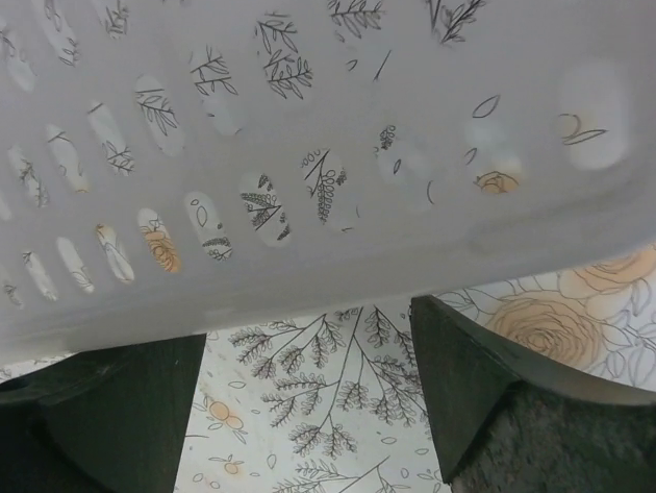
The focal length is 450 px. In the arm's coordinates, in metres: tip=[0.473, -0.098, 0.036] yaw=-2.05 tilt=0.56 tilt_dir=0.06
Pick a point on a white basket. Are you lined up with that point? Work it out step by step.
White basket: at (561, 96)
Where the gripper would land: (331, 266)
Gap right in the image ≈ 0.069 m
Gap up in the image ≈ 0.065 m
Image right, in the arm's axes = (cos(yaw), sin(yaw)) = (cos(-2.05), sin(-2.05)) = (-0.461, -0.887)
Image up, in the arm's axes = (-sin(yaw), cos(yaw)) = (0.887, -0.461)
Move = gap right · image right + gap up · image up = 0.069 · (-0.461, -0.887) + 0.065 · (0.887, -0.461) = (0.026, -0.091) m
New position = tip + move = (0.473, -0.098) + (0.026, -0.091) = (0.499, -0.189) m
Length of the move = √(0.026² + (-0.091)²) = 0.095 m
Lined up (within 0.02 m)? 0.095 ≥ 0.02, so no
